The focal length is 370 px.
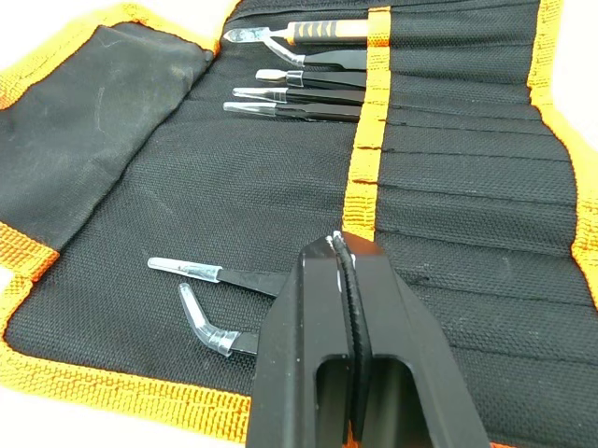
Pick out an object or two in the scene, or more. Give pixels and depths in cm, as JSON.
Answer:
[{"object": "orange inner strip", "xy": [365, 140], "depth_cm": 13.6}]

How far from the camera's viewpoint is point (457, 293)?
0.10 metres

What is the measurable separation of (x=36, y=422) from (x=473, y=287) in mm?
112

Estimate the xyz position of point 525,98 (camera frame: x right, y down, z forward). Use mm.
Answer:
(91, -50, 150)

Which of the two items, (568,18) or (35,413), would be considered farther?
(568,18)

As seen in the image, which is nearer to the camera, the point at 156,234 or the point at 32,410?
the point at 32,410

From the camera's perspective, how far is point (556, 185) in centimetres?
11.1

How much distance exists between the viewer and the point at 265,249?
11.2 centimetres

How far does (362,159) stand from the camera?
128 mm

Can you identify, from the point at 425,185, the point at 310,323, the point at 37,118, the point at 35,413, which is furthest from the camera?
the point at 37,118

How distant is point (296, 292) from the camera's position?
7.1 cm

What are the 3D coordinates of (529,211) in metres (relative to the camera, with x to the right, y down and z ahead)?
(0.065, -0.003, 0.105)

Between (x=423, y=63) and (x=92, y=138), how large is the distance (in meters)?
0.14

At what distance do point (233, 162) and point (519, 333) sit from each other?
0.10 m

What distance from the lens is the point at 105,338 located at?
0.321 ft

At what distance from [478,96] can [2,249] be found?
0.18 meters

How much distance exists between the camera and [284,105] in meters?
0.16

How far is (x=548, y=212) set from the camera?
10.5cm
